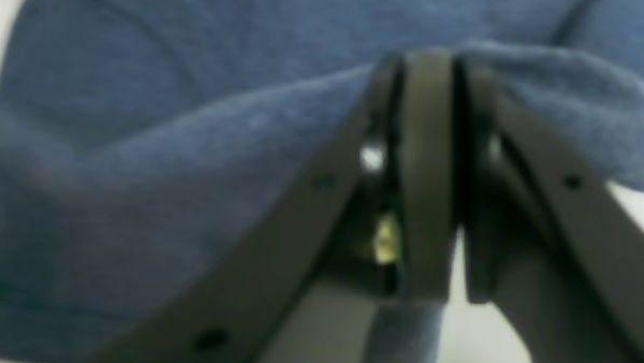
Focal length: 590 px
Question: Camera distance of the spot at (491, 261)? Roughly is fine.
Answer: around 4 in

Question: How much distance lies between the spot at (577, 214) and the spot at (289, 23), point to point? Roughly is fine.
Answer: around 9 in

Question: Find the distance between the spot at (295, 63) and the spot at (579, 259). Roughly is fine.
Answer: around 9 in

Question: I want to know how far the spot at (272, 56) is from the camera. Roughly is fine.
Answer: around 11 in

Question: Tell me how far it is between the spot at (272, 56) and the spot at (491, 261). Roughly is fine.
Answer: around 8 in

Question: What's the camera depth reading for the spot at (409, 177)? Roughly is fine.
Answer: around 4 in

